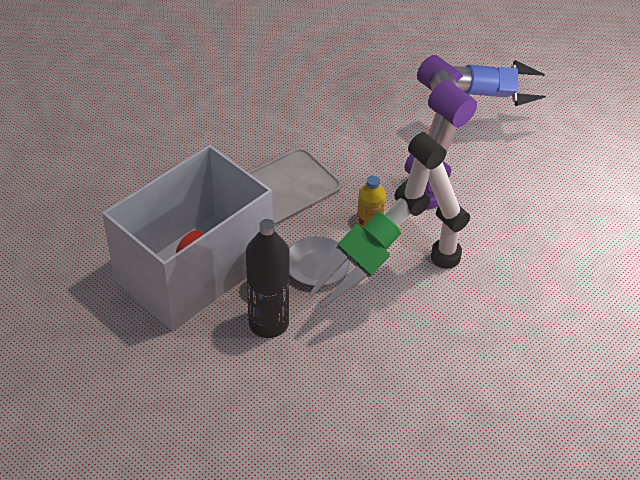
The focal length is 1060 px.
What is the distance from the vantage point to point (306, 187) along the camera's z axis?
8.477 ft

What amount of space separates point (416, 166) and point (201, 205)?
1.883 ft

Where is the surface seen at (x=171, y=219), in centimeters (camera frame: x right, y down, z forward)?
(-33.5, -4.6, 239.8)

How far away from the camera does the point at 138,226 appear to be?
2321mm

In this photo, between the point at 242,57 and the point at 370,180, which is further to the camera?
the point at 242,57

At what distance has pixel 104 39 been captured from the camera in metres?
2.959

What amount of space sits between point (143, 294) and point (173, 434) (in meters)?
0.336

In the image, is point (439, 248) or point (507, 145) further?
point (507, 145)

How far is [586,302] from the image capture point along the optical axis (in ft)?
7.766

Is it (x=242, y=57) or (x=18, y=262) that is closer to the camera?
(x=18, y=262)

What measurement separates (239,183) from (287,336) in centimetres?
35.5

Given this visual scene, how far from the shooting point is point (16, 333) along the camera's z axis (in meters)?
2.271

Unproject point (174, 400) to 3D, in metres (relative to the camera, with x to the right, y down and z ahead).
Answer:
(-0.297, 0.327, 2.167)

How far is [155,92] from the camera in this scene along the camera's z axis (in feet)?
9.227

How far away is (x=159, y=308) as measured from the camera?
226.8cm

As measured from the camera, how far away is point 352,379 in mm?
2212

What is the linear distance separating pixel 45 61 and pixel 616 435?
1.772 m
